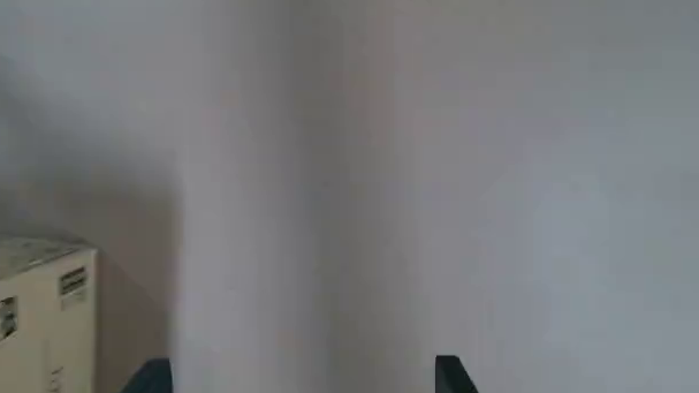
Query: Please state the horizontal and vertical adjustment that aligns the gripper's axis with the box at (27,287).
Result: Left by 0.301 m; down by 0.065 m.
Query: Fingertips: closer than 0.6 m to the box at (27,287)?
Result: Yes.
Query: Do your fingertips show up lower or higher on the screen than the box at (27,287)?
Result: Lower.
